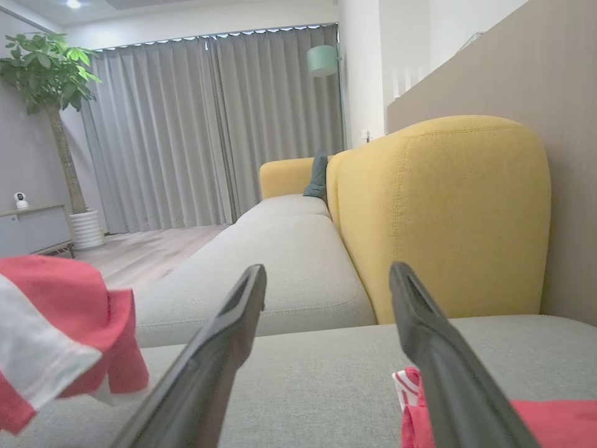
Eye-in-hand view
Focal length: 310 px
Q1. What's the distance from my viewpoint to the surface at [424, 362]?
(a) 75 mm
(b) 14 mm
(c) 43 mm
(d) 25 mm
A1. (a)

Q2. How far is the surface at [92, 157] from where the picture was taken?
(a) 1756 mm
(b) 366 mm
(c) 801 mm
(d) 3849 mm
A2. (d)

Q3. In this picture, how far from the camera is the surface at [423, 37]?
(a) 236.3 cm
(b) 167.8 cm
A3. (b)

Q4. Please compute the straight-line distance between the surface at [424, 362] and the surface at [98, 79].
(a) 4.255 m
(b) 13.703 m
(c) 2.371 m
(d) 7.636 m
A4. (a)

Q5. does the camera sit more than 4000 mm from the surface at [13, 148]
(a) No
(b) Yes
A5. (a)

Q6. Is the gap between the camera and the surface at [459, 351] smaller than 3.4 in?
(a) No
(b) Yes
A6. (b)

